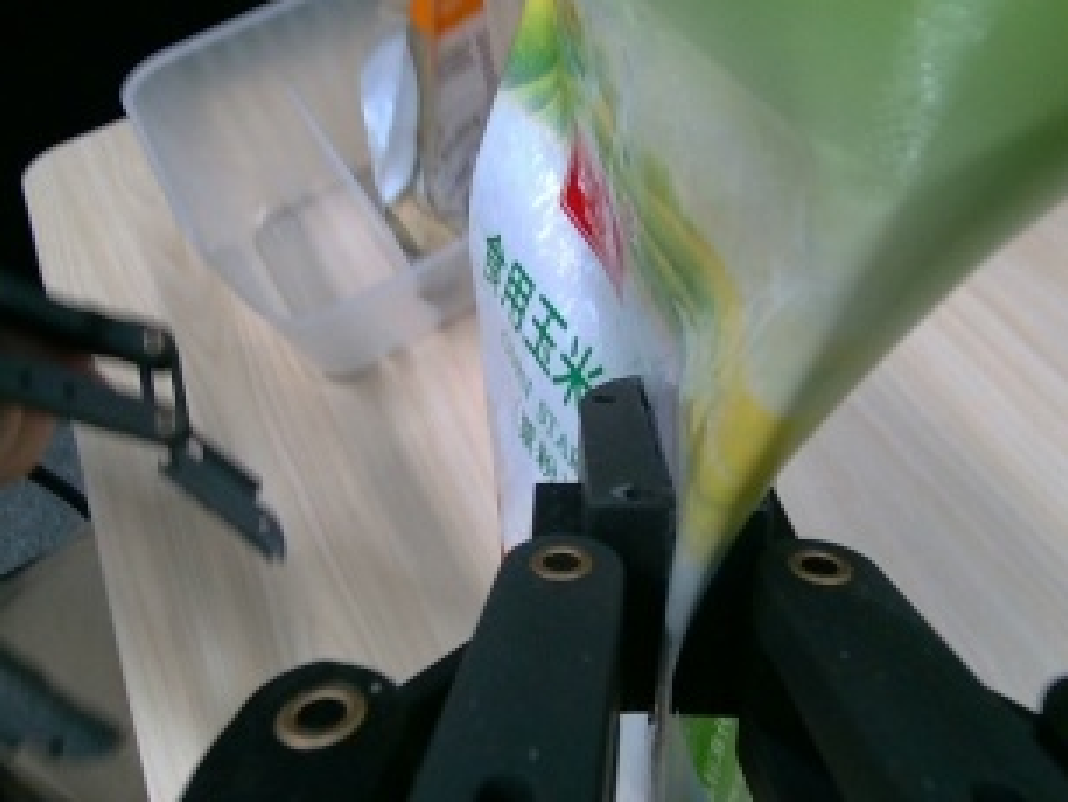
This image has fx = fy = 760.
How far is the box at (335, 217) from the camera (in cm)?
34.5
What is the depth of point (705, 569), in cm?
7.7
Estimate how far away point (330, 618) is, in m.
0.282
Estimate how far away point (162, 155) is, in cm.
31.8
